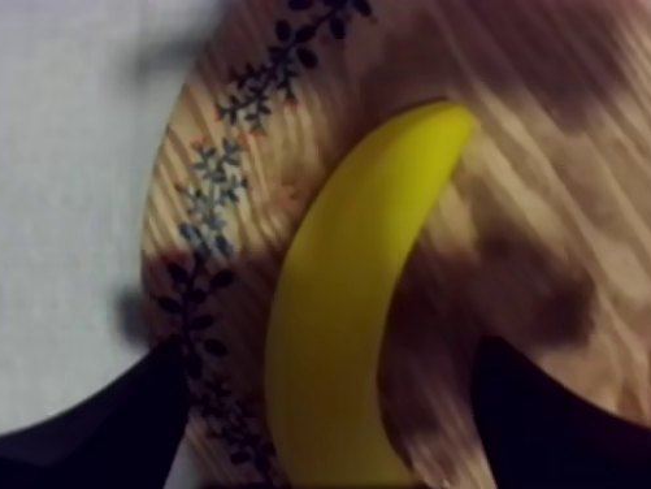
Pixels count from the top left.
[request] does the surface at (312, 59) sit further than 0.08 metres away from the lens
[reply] Yes
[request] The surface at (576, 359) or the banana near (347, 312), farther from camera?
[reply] surface at (576, 359)
